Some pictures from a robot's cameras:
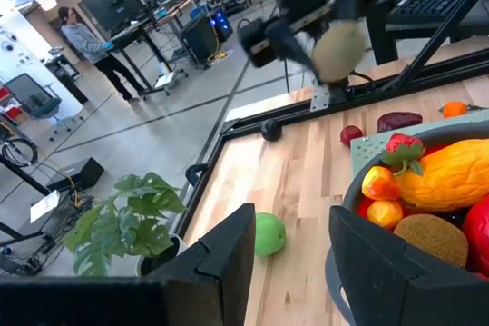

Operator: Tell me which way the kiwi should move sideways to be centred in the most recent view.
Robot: left
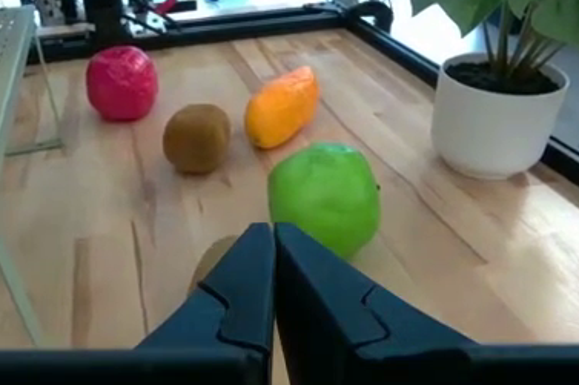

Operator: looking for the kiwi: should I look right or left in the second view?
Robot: left
